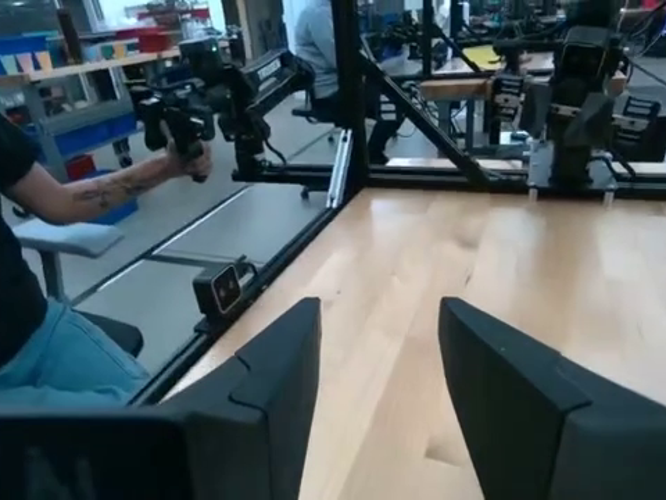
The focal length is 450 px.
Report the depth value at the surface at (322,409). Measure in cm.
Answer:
About 37.7 cm.
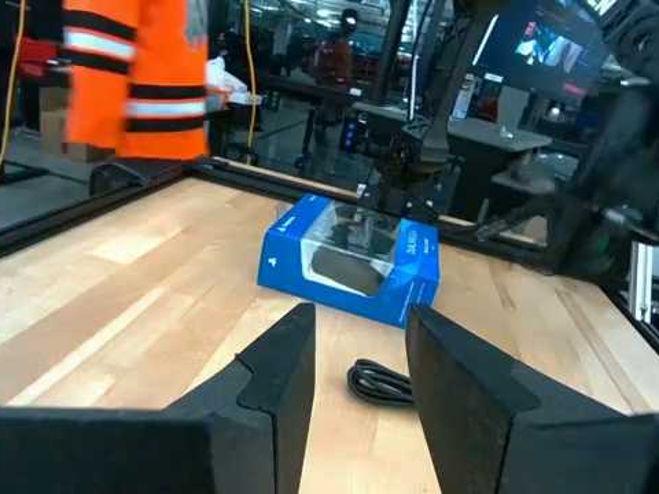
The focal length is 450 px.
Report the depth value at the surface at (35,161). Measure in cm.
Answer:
About 304.8 cm.
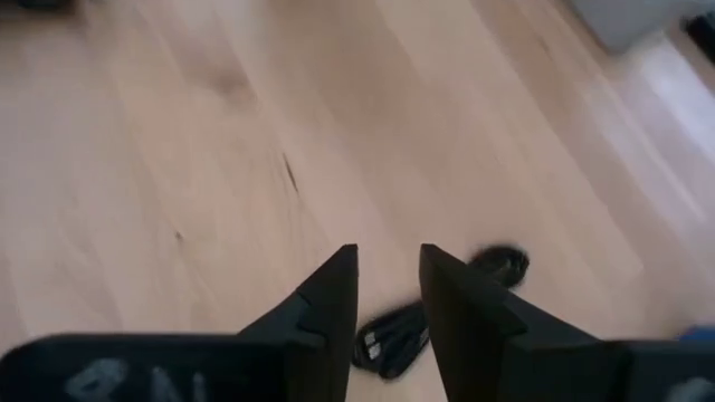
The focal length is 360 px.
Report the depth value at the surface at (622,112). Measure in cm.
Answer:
About 35.7 cm.
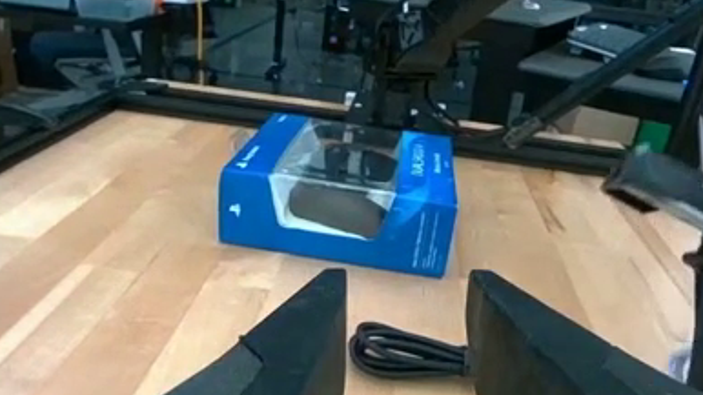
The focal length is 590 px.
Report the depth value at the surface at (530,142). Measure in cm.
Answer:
About 76.7 cm.
